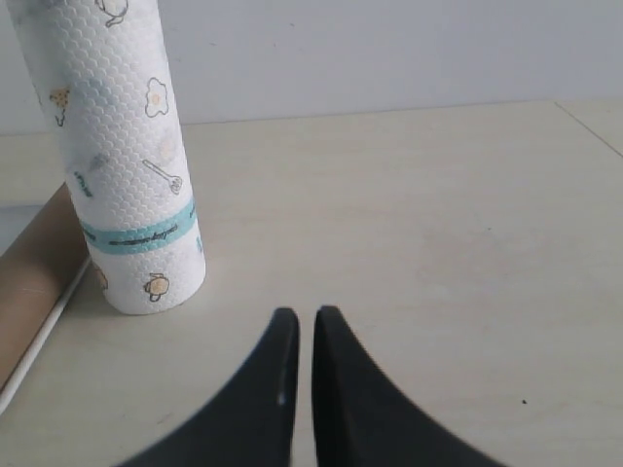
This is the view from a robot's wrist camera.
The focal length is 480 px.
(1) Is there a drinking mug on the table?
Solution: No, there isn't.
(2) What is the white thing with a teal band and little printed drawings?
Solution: A roll of paper towels
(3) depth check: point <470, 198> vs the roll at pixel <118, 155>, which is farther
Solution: point <470, 198>
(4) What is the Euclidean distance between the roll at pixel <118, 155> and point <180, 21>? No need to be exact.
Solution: 36 centimetres
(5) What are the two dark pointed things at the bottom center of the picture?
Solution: They look like the tips of the gripper's fingers.
